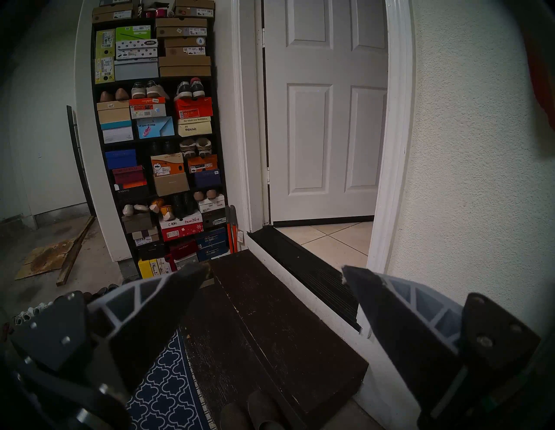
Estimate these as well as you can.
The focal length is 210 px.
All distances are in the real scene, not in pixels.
What's the distance between the spot at (297, 153) and the spot at (355, 221)?
=> 588 mm
Tell me which of the spot at (199, 358) and the spot at (355, 221) sits nearer to the lens.
=> the spot at (199, 358)
Say the depth of the spot at (95, 278).
=> 1695 mm
please estimate depth for the spot at (297, 153)
=> 1170 mm
Find the distance between the spot at (305, 402) and the camera.
=> 549 mm
I want to know how far the spot at (453, 97) is from the camera.
=> 321 mm
